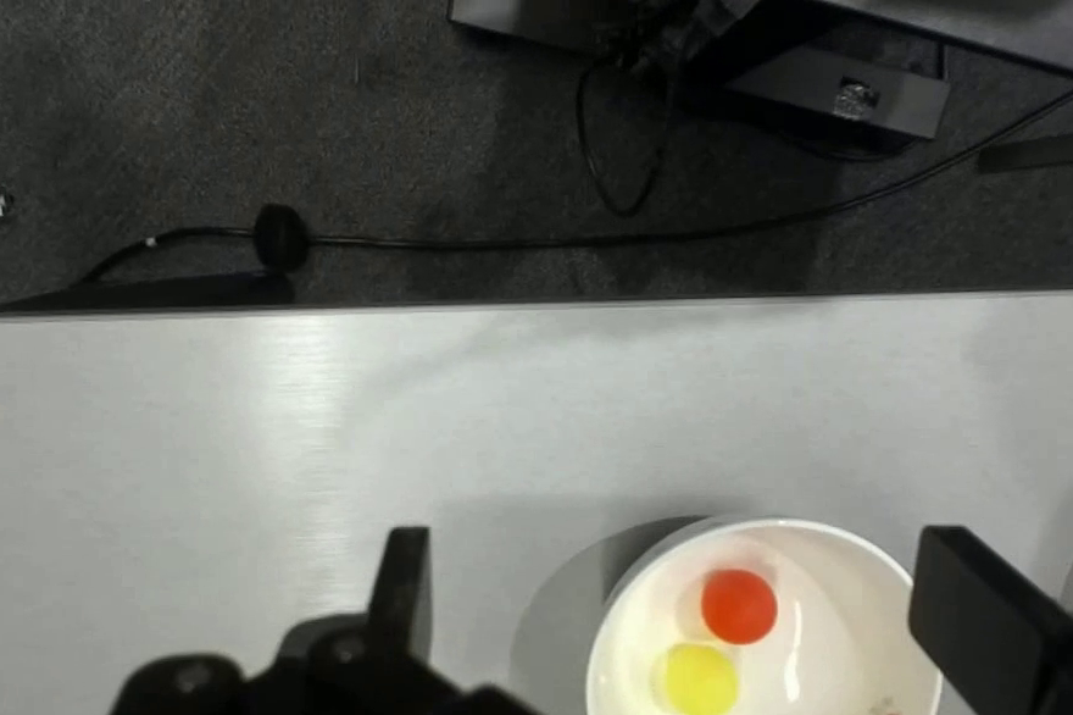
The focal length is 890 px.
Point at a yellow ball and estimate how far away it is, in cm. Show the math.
Position in the image: (700, 685)
Opposite edges: (657, 678), (737, 684)
Apparent span = √((737 − 657)² + (684 − 678)²) = 80 px
True span ≈ 4.3 cm
Depth = focal length × true span ÷ apparent span = 890 × 4.3 ÷ 80 = 47.8 cm
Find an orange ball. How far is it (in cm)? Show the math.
Position in the image: (738, 593)
Opposite edges: (701, 606), (777, 606)
Apparent span = 777 − 701 = 76 px
True span ≈ 4.0 cm
Depth = focal length × true span ÷ apparent span = 890 × 4.0 ÷ 76 = 46.8 cm
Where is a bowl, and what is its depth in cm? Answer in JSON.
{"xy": [835, 675], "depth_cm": 50.4}
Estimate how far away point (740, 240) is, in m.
1.23
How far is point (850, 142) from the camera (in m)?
1.20
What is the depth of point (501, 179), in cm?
120.3
